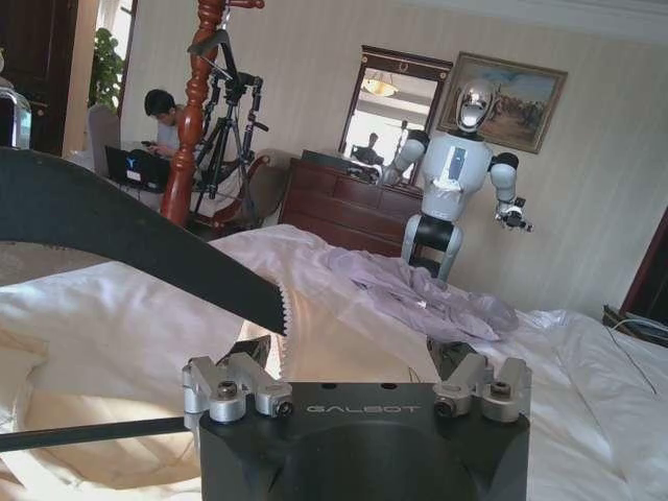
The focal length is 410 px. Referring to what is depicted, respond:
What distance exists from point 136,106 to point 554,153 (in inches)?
152.69

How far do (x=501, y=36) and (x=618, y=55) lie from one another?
0.82 metres

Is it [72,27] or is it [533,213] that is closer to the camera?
[533,213]

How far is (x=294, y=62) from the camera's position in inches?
140.91

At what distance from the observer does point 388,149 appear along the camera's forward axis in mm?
3440

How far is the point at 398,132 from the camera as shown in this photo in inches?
133.11

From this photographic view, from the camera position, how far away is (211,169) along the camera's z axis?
2.22 meters

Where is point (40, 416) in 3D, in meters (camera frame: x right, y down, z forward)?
(-0.304, 0.172, 0.425)

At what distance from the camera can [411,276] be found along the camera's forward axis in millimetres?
1344

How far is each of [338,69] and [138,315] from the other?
325.6 centimetres

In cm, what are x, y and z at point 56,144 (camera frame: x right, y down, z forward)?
(-300.6, -119.8, 446.6)

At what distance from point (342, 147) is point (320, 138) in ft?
0.74

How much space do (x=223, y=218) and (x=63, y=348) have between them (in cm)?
267.2

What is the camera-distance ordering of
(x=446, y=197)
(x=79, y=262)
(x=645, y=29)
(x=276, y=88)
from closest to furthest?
1. (x=446, y=197)
2. (x=79, y=262)
3. (x=645, y=29)
4. (x=276, y=88)

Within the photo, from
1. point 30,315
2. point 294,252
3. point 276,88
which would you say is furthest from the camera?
point 276,88

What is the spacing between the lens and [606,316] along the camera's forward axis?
6.804ft

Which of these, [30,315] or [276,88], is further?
[276,88]

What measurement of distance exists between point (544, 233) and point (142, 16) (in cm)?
419.8

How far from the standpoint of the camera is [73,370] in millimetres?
525

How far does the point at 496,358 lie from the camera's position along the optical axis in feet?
3.13

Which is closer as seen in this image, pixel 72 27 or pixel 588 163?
pixel 588 163

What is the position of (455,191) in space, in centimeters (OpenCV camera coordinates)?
(55.9, -27.4, 181.5)

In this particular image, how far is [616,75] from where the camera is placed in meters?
2.92
